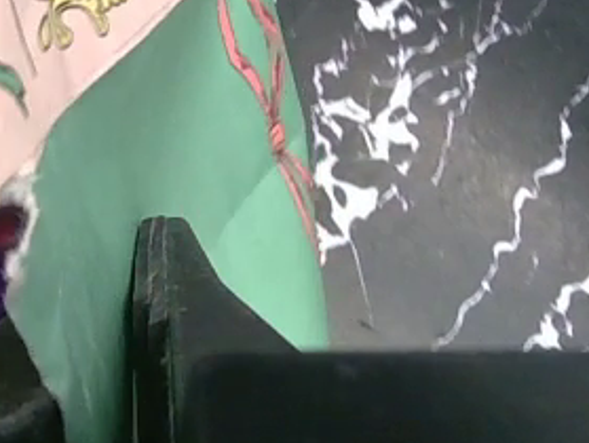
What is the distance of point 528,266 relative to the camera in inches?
13.24

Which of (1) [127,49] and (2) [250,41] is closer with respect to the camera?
(1) [127,49]

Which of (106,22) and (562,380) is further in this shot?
(106,22)

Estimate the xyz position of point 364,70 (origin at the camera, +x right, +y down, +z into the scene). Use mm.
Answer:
(28, -63, 347)

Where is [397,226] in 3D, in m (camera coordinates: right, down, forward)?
(0.039, 0.001, 0.333)

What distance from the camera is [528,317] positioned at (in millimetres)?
332

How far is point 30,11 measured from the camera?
0.09 m

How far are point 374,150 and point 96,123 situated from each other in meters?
0.24

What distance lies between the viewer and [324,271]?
1.066 feet

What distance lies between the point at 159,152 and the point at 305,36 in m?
0.23

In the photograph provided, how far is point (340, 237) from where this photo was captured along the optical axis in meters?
0.33

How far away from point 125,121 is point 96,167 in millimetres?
14

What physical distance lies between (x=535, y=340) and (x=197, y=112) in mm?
216

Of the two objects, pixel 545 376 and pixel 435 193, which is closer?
pixel 545 376

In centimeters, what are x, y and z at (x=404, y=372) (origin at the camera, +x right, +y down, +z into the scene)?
(0.4, 0.6, 3.6)

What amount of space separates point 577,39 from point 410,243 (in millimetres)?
117

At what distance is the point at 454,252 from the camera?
33.4 cm

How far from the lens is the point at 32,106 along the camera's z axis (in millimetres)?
89

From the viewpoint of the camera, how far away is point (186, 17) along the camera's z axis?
0.489ft

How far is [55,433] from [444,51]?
0.31 metres

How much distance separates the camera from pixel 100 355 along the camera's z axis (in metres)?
0.09

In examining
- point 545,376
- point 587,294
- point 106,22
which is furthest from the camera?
point 587,294

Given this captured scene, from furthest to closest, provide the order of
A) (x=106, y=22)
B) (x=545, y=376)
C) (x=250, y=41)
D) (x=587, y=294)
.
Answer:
(x=587, y=294), (x=250, y=41), (x=106, y=22), (x=545, y=376)
